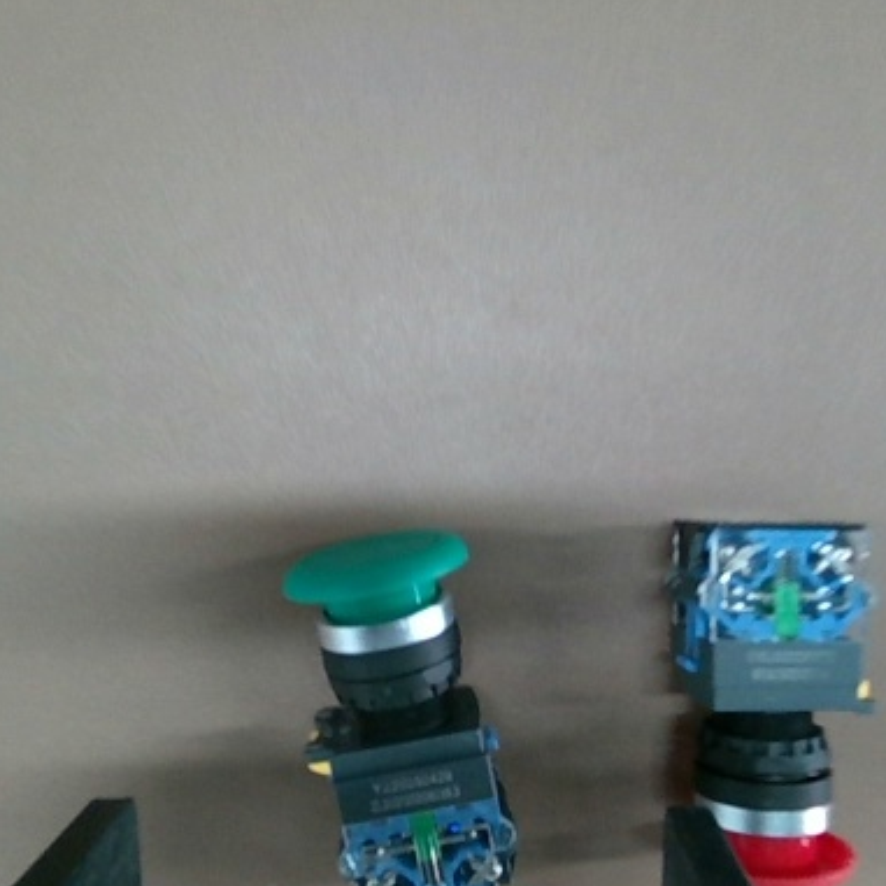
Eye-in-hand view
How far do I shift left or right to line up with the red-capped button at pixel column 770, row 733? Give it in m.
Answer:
Right 0.077 m
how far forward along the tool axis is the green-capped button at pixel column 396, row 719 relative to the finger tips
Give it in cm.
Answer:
2.8 cm
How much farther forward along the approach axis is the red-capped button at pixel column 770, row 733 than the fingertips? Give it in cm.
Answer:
3.1 cm
